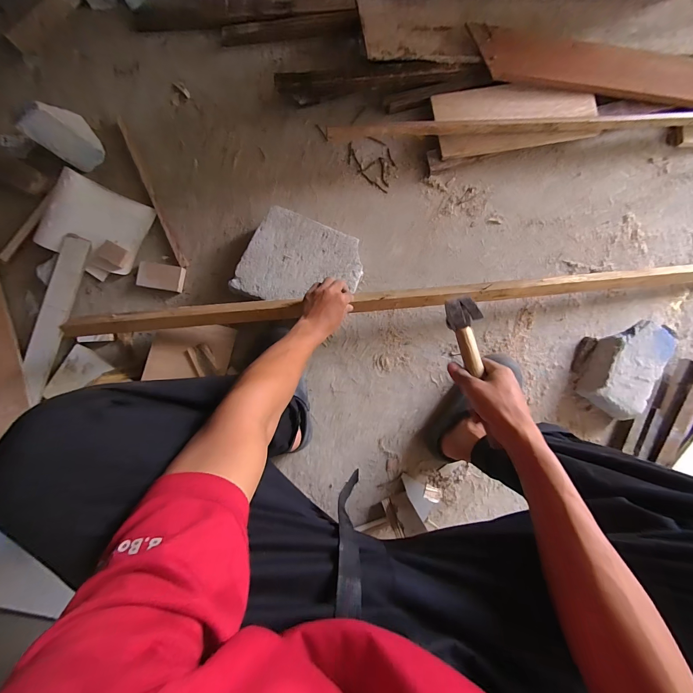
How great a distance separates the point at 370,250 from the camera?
0.76 metres

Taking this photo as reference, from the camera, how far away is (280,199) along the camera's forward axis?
750 millimetres

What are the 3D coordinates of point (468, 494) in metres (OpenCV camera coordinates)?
(0.285, 0.344, 0.737)

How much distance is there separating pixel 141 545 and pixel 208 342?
1.730ft

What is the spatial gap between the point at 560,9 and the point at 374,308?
0.80 m

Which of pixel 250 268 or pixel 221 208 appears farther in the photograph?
pixel 221 208

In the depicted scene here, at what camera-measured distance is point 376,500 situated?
0.73 m

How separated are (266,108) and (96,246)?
19.75 inches

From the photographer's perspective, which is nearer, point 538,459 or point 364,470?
point 538,459

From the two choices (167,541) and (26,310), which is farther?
(26,310)

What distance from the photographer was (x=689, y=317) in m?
0.76

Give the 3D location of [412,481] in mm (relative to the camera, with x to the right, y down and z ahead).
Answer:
(150, 309, 725)

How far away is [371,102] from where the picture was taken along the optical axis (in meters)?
0.76

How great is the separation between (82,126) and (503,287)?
3.248ft

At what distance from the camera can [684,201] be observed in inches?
30.57

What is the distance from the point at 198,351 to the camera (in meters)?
0.68

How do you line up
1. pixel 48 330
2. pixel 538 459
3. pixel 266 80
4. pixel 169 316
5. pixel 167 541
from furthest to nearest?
pixel 266 80 → pixel 48 330 → pixel 169 316 → pixel 538 459 → pixel 167 541

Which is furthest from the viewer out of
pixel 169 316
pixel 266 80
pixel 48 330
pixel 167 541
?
pixel 266 80

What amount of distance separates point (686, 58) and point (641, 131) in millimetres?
145

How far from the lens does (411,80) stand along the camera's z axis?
28.59 inches

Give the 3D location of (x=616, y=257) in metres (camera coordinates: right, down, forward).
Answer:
(0.653, -0.215, 0.765)

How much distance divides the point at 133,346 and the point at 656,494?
929mm

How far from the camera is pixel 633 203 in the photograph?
77.5 centimetres
